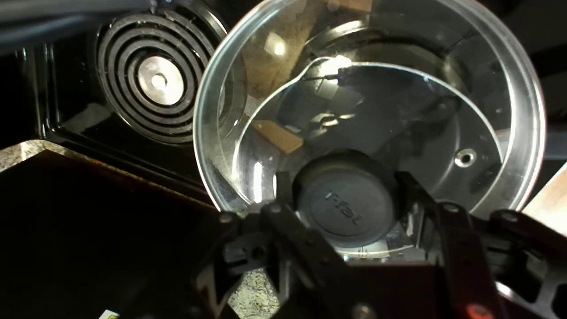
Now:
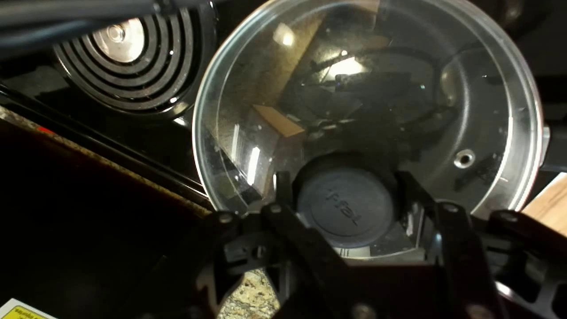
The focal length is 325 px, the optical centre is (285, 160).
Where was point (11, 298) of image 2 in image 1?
[104, 309]
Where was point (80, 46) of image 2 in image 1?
[130, 95]
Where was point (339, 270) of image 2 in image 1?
on the gripper
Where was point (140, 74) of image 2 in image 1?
[182, 113]
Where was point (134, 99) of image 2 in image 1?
[179, 134]
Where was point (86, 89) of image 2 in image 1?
[136, 128]
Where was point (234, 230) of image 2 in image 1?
on the gripper
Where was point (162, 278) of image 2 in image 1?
on the gripper
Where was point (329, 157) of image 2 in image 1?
moved
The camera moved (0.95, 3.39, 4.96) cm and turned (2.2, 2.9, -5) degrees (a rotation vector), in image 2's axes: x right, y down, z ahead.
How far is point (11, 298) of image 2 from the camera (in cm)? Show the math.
Match in image 1: (104, 309)
Lens distortion: small
Without the rotation = (104, 309) rotated by (-2.2, -2.9, 5) degrees = (65, 311)
Parallax in x = 65 - 11 = 54 px
Pixels from centre = 65 - 285 = -220 px
Depth = (focal length * move right - pixels from centre * move ahead) / parallax = (325 * 0.95 - (-220) * 4.96) / 54 = (308.75 - (-1091.2)) / 54 = 1399.95 / 54 = 25.9 cm
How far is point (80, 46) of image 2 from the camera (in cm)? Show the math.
Match in image 1: (130, 95)
Lens distortion: small
Without the rotation = (130, 95) rotated by (-2.2, -2.9, 5) degrees = (117, 92)
Parallax in y = 92 - 46 = 46 px
Pixels from centre = 92 - 160 = -68 px
Depth = (focal length * move down - pixels from centre * move ahead) / parallax = (325 * 3.39 - (-68) * 4.96) / 46 = (1101.75 - (-337.28)) / 46 = 1439.03 / 46 = 31.3 cm
